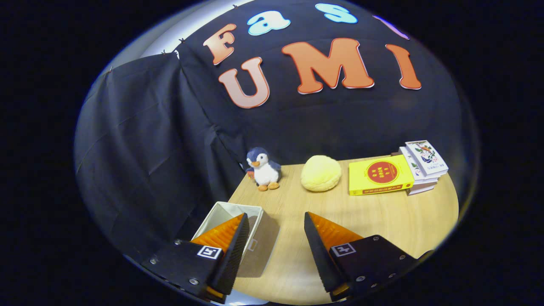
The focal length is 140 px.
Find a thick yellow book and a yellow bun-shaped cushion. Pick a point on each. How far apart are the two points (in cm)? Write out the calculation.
Thick yellow book: pixel (380, 175), depth ≈ 43.3 cm
Yellow bun-shaped cushion: pixel (321, 170), depth ≈ 50.8 cm
Offset across the image ≈ 23.8 cm
Depth offset = 50.8 - 43.3 = 7.5 cm
Distance = √(offset across the image² + depth offset²) = √(23.8² + 7.5²) = 25.0 cm
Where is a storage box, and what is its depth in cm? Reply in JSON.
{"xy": [225, 211], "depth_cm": 45.7}
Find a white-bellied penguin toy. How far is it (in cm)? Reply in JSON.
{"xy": [265, 169], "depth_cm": 64.5}
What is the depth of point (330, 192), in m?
0.529
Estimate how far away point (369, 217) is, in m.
0.358
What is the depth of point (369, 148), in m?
0.631
